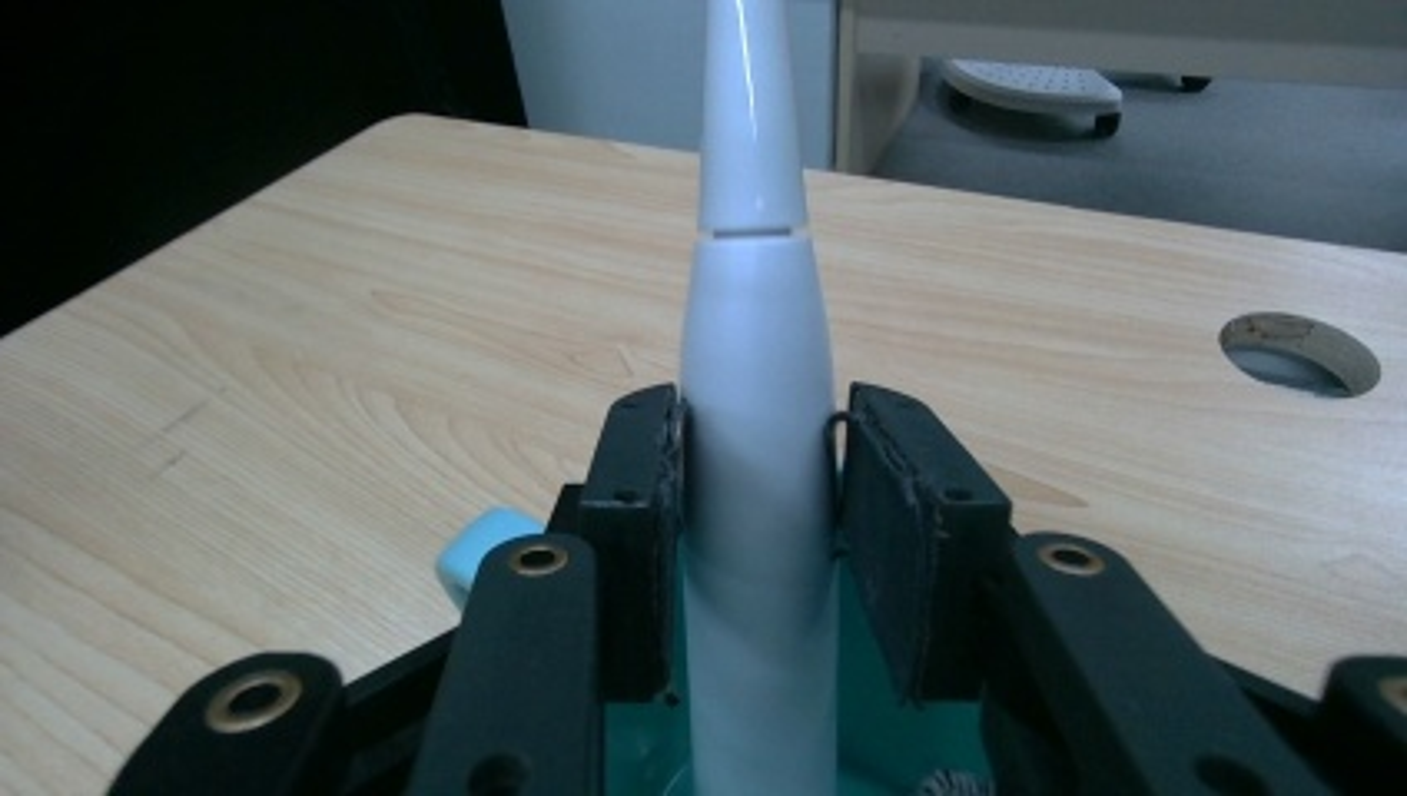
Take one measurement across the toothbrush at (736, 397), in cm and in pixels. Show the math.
True size ≈ 2.1 cm
Endpoints: (681, 397), (834, 397)
Size in pixels = 834 - 681 = 153 px
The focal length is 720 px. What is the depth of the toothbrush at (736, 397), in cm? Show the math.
Distance from the camera = focal length * true size / size in pixels = 720 * 2.1 / 153 = 9.9 cm
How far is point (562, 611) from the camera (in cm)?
6.2
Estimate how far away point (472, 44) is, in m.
1.338
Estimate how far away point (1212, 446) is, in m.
0.243
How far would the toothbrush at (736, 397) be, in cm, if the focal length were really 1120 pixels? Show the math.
Distance from the camera = focal length * true size / size in pixels = 1120 * 2.1 / 153 = 15.4 cm
